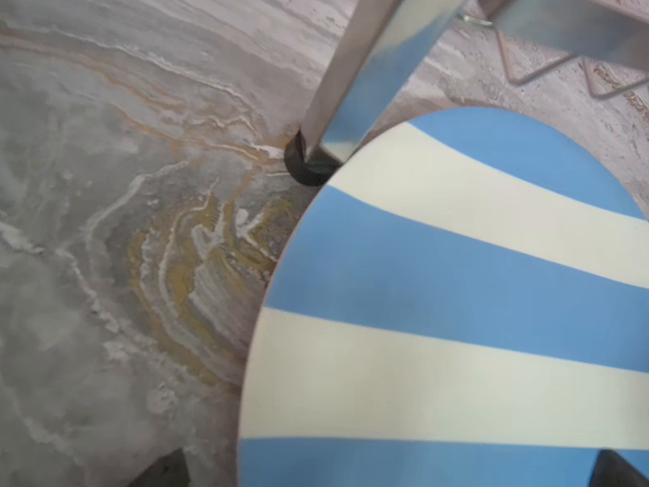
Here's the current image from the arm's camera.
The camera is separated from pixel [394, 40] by 7.4 cm.
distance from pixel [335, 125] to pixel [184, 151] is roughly 4.6 cm
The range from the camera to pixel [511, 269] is 14.5 cm.
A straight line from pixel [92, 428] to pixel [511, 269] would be 13.1 cm long.
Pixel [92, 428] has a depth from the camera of 10.5 cm.
